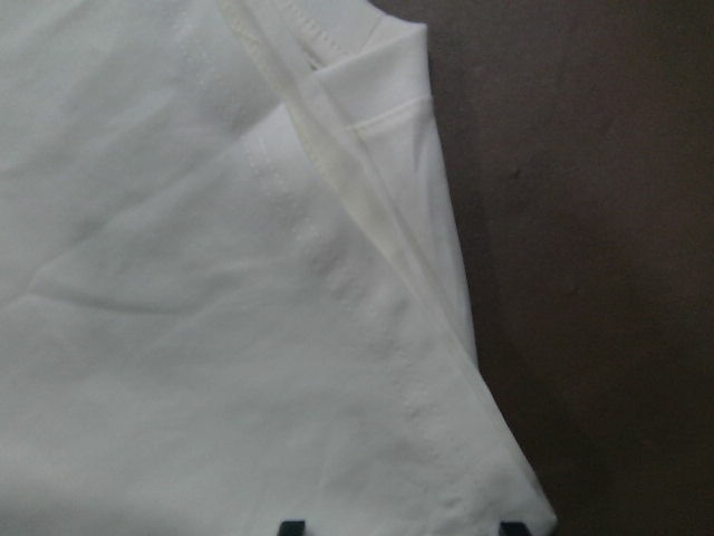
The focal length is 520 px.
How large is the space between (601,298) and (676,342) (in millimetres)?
25

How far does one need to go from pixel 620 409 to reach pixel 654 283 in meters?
0.04

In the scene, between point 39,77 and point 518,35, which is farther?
point 39,77

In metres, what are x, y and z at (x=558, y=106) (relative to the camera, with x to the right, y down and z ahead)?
(0.062, -0.049, 0.159)

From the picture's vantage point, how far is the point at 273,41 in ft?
0.56

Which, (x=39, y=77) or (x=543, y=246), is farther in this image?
(x=39, y=77)

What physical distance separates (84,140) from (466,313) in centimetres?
14.4

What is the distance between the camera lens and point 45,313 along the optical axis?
18.2 centimetres

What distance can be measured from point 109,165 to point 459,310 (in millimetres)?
129

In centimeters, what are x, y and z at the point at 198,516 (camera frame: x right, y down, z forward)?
(-5.3, 8.2, 16.9)

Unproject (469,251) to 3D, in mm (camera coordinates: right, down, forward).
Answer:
(35, -5, 163)

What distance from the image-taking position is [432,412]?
0.16 m

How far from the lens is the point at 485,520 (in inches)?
5.94

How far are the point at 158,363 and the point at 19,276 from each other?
2.42 inches

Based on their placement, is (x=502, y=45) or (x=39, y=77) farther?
(x=39, y=77)

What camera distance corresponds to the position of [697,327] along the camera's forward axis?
152mm

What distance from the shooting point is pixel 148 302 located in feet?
0.58

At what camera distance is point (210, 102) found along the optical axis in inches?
6.82

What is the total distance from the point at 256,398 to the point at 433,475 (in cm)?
6.1

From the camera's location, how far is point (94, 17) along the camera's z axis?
181 millimetres

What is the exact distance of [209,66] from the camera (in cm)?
17.3
